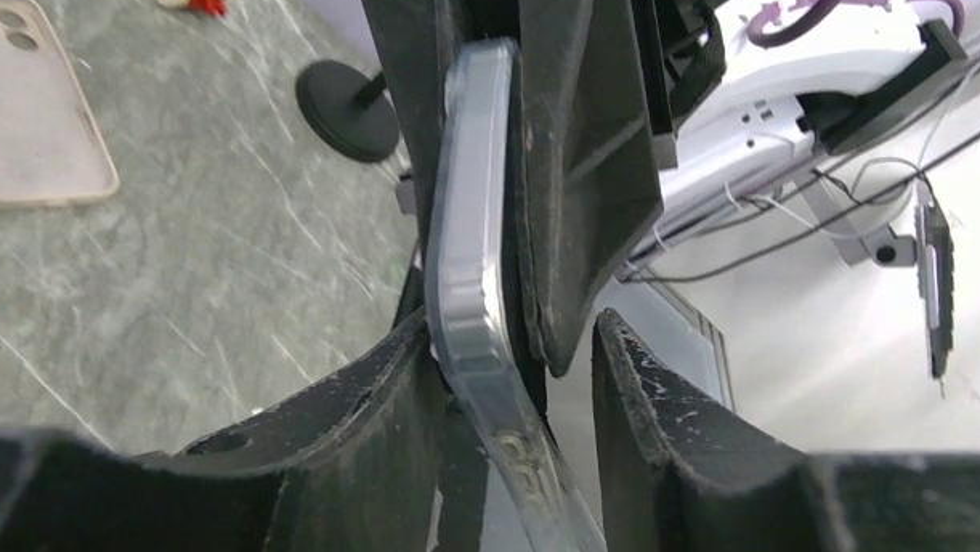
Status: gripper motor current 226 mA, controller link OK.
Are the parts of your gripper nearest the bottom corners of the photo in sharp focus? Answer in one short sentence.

No, they look blurry in the bottom corners.

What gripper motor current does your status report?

226 mA

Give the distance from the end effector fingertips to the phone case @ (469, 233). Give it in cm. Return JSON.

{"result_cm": 4.8}

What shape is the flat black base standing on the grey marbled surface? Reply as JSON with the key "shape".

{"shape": "round"}

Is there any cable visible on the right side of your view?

Yes, there are several.

